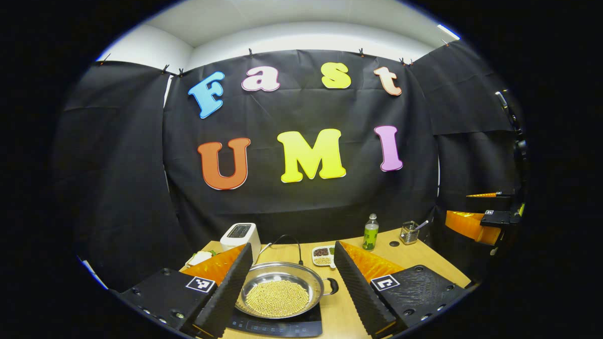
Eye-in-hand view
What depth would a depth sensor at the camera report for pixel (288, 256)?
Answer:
0.614 m
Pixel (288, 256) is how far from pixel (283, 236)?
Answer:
0.165 m
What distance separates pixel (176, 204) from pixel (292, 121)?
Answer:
0.885 m
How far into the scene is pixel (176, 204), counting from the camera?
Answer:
0.741 m
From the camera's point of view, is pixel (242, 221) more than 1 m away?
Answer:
No
